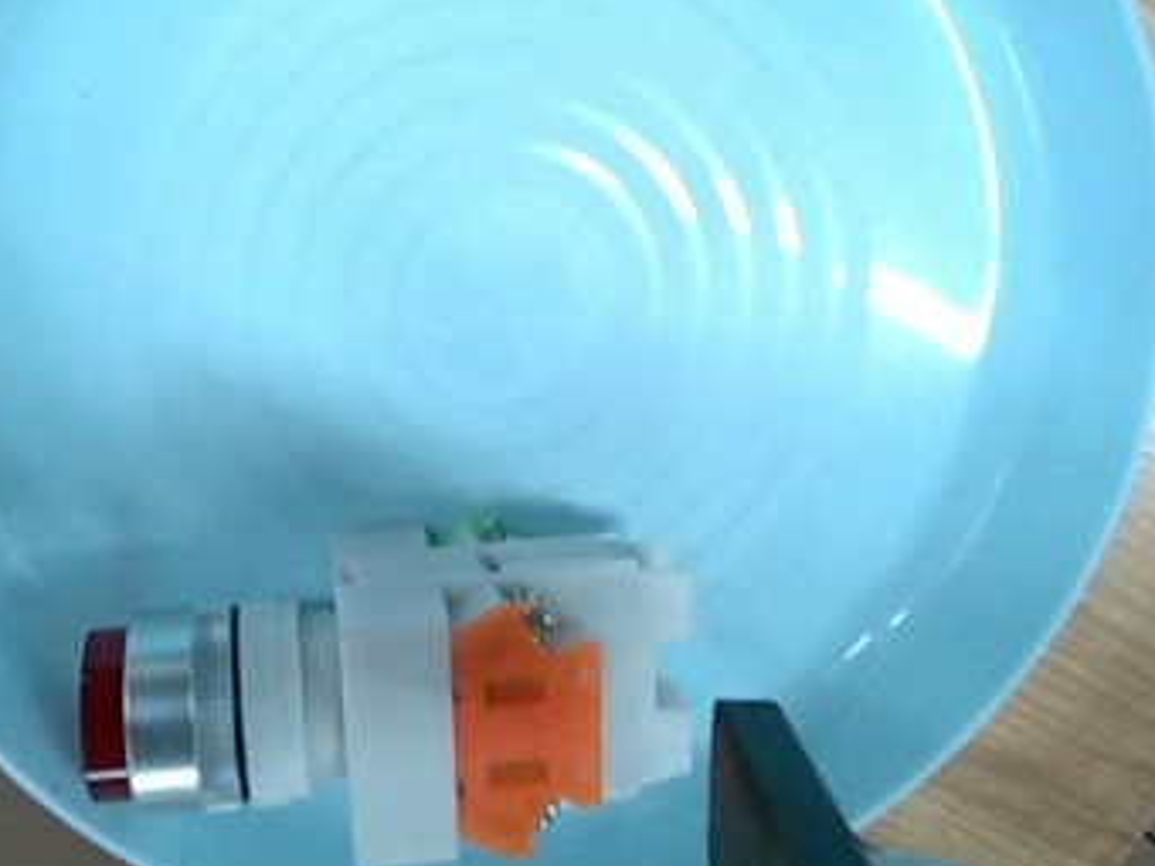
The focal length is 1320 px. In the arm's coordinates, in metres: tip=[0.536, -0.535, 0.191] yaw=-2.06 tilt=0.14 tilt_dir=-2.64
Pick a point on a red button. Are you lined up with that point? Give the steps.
Red button: pixel (399, 697)
Going straight down, the gripper lands at: (322, 741)
Offset right in the image ≈ 0.010 m
Offset up in the image ≈ 0.007 m
Image right, in the arm's axes = (cos(yaw), sin(yaw)) = (cos(-2.06), sin(-2.06)) = (-0.470, -0.883)
Image up, in the arm's axes = (-sin(yaw), cos(yaw)) = (0.883, -0.470)
Move = offset right × image right + offset up × image up = 0.010 × (-0.470, -0.883) + 0.007 × (0.883, -0.470) = (0.001, -0.012) m
Target = tip + move = (0.536, -0.535) + (0.001, -0.012) = (0.537, -0.547) m
Length of the move = √(0.001² + (-0.012)²) = 0.012 m
Lined up (within 0.02 m)? 0.012 < 0.02, so yes
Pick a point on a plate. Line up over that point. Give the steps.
Plate: pixel (670, 59)
Going straight down, the gripper lands at: (322, 741)
Offset right in the image ≈ 0.055 m
Offset up in the image ≈ 0.087 m
Image right, in the arm's axes = (cos(yaw), sin(yaw)) = (cos(-2.06), sin(-2.06)) = (-0.470, -0.883)
Image up, in the arm's axes = (-sin(yaw), cos(yaw)) = (0.883, -0.470)
Move = offset right × image right + offset up × image up = 0.055 × (-0.470, -0.883) + 0.087 × (0.883, -0.470) = (0.051, -0.089) m
Target = tip + move = (0.536, -0.535) + (0.051, -0.089) = (0.587, -0.624) m
Length of the move = √(0.051² + (-0.089)²) = 0.103 m
Already lined up (within 0.02 m)? 0.103 ≥ 0.02, so no
